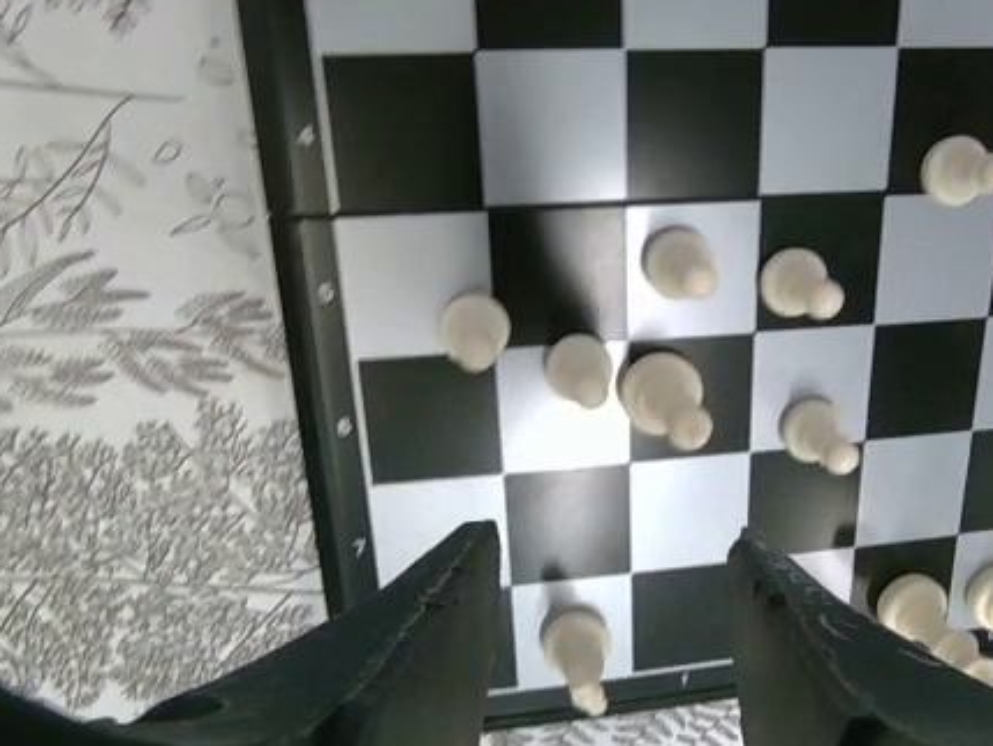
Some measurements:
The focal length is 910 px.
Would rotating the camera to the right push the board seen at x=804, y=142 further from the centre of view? no
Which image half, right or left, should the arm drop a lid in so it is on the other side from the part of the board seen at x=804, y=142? left
